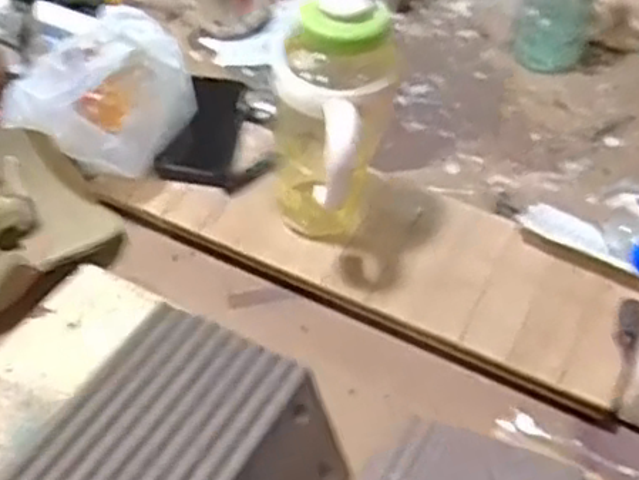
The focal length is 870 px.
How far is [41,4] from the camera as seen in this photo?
1.076 m

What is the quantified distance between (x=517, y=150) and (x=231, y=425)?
0.602m

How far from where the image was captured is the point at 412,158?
3.464 feet

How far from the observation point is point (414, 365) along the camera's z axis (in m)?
0.826

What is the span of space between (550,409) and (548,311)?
0.296 ft

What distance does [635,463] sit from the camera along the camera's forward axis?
0.787 metres

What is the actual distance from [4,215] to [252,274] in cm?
25.2

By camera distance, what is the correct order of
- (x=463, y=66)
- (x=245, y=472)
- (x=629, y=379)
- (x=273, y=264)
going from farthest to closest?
(x=463, y=66) → (x=273, y=264) → (x=629, y=379) → (x=245, y=472)

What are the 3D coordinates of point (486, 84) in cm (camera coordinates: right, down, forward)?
(20.2, -19.0, 114.2)

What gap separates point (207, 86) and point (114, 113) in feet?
0.737

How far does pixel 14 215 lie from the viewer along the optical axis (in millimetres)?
844

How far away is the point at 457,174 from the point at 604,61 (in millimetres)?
347

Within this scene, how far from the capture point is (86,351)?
68.5cm

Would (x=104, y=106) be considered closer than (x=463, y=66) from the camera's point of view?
Yes

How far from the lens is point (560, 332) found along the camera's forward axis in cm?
82.6

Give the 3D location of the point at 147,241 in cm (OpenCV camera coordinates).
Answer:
(-17.7, 0.1, 88.5)

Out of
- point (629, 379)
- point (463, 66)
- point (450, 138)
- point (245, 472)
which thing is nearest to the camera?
point (245, 472)

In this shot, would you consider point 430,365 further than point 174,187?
No

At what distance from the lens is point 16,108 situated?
2.937ft

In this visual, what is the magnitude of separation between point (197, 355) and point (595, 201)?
1.729ft

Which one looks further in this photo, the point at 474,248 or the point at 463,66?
the point at 463,66

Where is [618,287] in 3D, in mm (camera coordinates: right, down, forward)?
(277, 46, 863)

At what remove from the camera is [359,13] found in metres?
0.733
